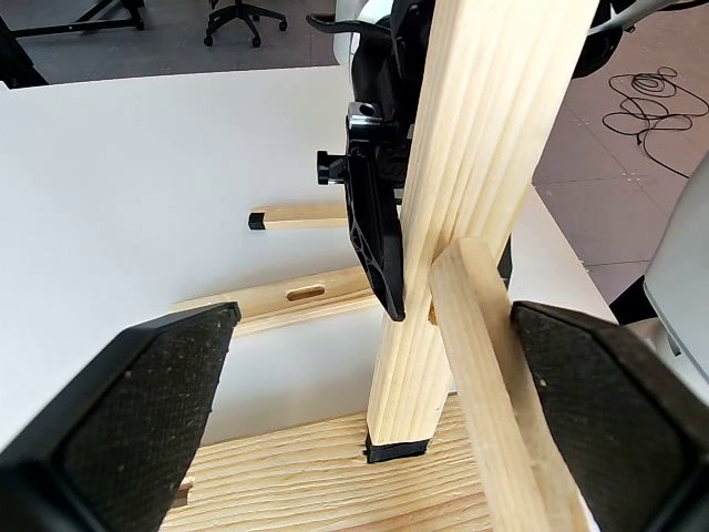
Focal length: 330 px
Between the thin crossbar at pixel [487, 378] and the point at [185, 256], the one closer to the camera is the thin crossbar at pixel [487, 378].
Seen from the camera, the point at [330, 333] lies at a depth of 264 millimeters.
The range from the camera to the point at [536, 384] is 81 millimeters.
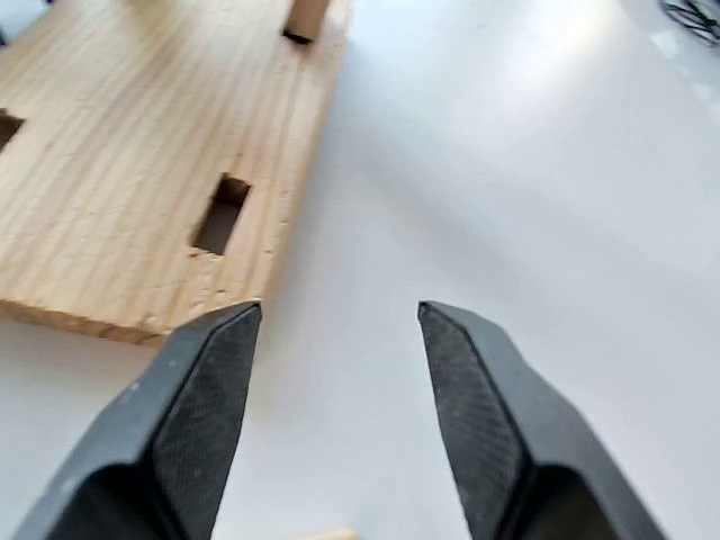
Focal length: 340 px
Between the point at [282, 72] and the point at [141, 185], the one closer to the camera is the point at [141, 185].
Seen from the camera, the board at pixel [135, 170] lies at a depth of 131 millimeters.
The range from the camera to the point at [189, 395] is 60 millimeters.
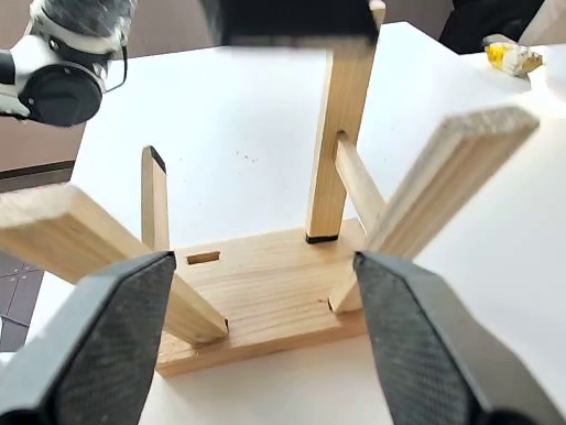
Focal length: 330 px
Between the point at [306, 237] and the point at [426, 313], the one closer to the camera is the point at [426, 313].
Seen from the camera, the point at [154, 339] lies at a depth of 87 millimeters.
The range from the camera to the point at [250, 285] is 327 millimeters.
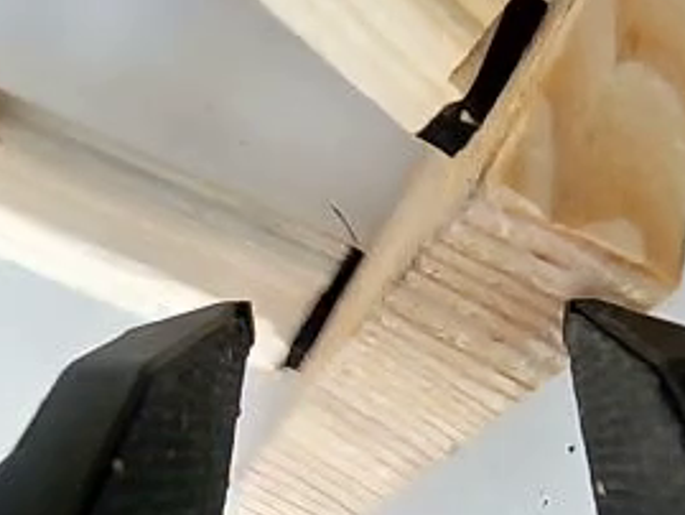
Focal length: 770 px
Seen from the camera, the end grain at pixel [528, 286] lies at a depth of 96 millimeters.
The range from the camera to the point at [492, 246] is 93 millimeters.
